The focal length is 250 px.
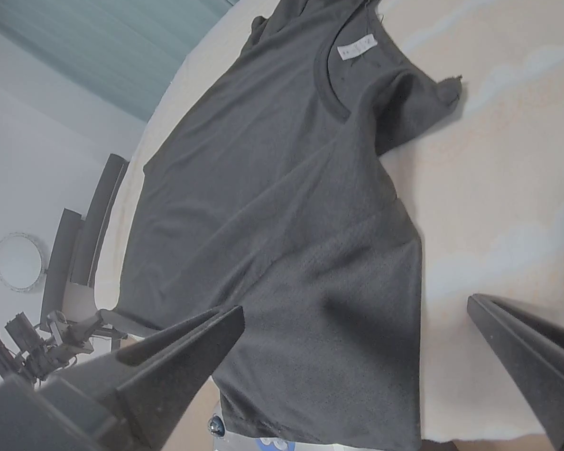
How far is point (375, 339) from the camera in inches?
3.83

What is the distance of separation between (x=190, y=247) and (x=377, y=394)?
22.7 cm

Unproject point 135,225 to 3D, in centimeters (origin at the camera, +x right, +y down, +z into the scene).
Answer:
(-32.0, 0.9, 52.5)

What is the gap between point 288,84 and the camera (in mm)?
214

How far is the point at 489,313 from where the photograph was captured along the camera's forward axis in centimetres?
6.0

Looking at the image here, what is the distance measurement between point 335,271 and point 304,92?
5.94 inches

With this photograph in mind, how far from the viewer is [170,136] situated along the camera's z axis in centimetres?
54.4

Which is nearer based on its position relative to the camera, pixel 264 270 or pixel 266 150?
pixel 264 270

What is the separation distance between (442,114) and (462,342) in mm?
105

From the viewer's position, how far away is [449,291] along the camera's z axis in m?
0.082

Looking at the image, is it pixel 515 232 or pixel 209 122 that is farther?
pixel 209 122

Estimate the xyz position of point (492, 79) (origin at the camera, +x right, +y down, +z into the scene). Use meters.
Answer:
(0.102, -0.071, 0.079)

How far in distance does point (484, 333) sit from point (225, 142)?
0.286 m

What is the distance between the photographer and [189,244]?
26.9 centimetres

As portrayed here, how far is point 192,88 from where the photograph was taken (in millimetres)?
624

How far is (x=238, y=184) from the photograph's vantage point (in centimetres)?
22.3

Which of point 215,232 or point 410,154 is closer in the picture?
point 410,154

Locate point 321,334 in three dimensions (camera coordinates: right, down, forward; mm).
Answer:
(17, 52, 114)

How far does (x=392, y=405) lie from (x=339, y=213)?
9.1 cm

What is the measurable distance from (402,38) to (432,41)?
0.029m

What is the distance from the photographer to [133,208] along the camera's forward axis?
2.142 ft

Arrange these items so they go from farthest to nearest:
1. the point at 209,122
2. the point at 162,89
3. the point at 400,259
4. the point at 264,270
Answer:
the point at 162,89 → the point at 209,122 → the point at 264,270 → the point at 400,259

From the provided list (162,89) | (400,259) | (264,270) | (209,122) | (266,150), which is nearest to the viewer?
(400,259)
